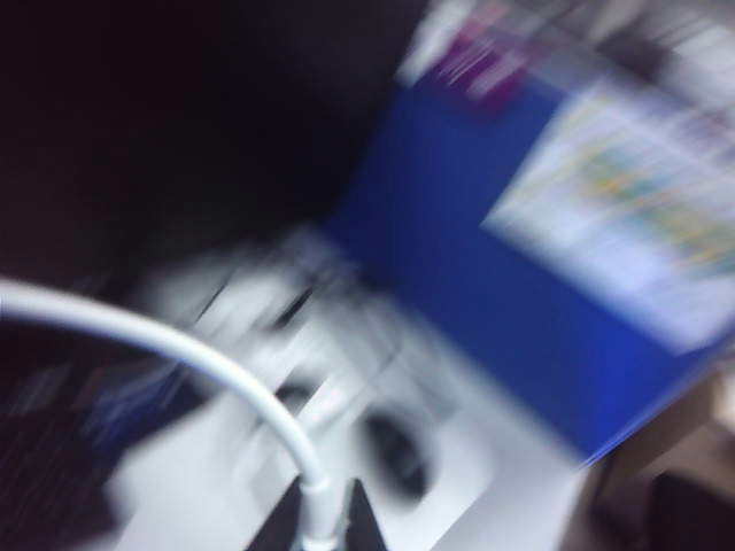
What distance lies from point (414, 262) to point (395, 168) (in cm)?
14.5

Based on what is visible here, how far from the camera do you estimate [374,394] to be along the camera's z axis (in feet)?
2.03

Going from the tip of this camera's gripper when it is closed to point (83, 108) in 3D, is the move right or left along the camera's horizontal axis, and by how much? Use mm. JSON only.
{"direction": "left", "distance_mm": 141}

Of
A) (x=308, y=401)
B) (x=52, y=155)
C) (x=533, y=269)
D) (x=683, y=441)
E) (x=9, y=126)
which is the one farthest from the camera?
(x=683, y=441)

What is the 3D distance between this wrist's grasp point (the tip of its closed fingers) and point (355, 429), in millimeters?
486

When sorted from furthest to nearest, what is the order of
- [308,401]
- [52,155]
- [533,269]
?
[533,269], [308,401], [52,155]

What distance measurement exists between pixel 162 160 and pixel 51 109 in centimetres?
8.4

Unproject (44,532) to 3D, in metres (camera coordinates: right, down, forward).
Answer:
(-0.218, 0.167, 0.341)

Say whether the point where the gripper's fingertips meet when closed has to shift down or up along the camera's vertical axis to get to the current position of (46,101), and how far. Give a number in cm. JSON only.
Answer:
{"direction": "up", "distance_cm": 12.2}

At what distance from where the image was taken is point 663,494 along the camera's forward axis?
4.281 ft

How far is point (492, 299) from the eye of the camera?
75.1 centimetres

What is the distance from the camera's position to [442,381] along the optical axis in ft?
2.47

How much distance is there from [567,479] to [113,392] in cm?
57.8

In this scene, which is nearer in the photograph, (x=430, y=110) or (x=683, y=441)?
(x=430, y=110)

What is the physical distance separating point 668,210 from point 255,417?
51.1cm

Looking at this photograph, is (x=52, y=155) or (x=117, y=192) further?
(x=117, y=192)

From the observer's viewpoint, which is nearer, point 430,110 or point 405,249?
point 430,110

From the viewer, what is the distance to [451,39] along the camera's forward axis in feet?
2.21

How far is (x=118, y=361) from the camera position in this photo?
49.4 cm

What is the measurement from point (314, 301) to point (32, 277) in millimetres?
401

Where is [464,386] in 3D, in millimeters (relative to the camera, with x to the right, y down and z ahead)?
(128, 161, 768)

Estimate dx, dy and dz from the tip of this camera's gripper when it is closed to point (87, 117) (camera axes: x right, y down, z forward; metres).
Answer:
(-0.142, -0.121, 0.180)

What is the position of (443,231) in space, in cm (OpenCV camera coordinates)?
(9.7, -6.7, 76.0)

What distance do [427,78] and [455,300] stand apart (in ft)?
1.04

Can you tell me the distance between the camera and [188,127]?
0.34 metres

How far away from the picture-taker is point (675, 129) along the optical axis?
578mm

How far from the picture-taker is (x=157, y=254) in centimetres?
40.4
